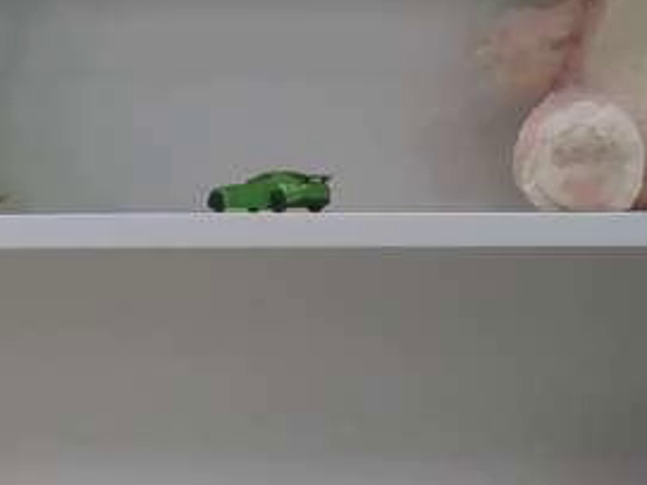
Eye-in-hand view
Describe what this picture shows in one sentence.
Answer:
A small green toy car sits on a white shelf, with part of a pale pinkish, soft-looking object at the right edge.
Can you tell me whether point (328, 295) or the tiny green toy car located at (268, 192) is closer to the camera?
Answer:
the tiny green toy car located at (268, 192)
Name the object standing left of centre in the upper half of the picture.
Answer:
A green toy car
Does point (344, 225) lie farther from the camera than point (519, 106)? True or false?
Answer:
false
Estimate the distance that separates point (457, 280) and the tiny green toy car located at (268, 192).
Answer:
24.7 centimeters
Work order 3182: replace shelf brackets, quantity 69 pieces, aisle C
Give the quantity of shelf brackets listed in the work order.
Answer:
69 pieces
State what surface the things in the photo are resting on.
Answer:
A white shelf
